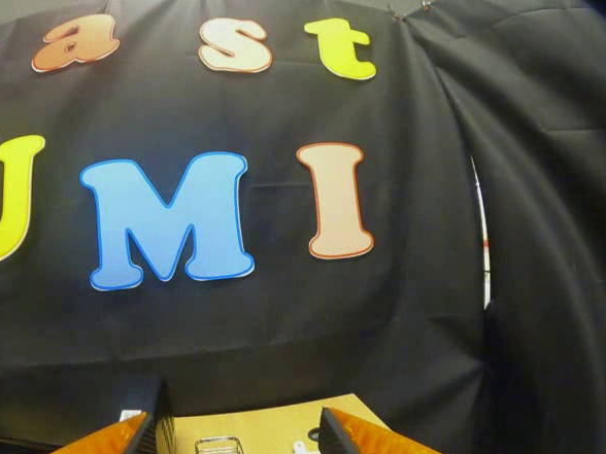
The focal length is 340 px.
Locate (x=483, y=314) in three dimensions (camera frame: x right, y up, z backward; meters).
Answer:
(0.515, -0.240, -0.791)

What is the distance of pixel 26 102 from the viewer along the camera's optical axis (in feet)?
1.685

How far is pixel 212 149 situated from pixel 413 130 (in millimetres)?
553

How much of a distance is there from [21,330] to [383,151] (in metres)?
0.993

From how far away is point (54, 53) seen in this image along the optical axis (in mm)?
545

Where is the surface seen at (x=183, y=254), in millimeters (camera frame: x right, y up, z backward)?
(-241, -61, -639)

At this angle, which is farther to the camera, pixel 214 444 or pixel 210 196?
pixel 210 196

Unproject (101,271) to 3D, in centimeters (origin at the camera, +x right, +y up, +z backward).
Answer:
(-39.9, -9.1, -56.6)

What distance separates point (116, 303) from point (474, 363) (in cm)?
90.8

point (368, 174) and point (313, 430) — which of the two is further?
point (368, 174)

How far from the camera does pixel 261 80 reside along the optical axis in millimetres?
749

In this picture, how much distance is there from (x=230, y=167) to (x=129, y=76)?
0.354 meters

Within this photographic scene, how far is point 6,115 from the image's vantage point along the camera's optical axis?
1.611ft

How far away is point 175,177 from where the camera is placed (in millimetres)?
648

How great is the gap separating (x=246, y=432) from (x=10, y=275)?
0.625m

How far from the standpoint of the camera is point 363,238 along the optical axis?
788 mm

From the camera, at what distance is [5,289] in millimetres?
468

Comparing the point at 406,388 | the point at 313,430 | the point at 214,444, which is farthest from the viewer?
the point at 406,388

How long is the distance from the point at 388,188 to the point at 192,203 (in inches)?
18.92

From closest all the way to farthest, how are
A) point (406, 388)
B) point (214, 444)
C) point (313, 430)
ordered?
point (214, 444)
point (313, 430)
point (406, 388)

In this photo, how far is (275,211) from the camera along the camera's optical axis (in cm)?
72.3

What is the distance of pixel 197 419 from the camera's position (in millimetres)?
562
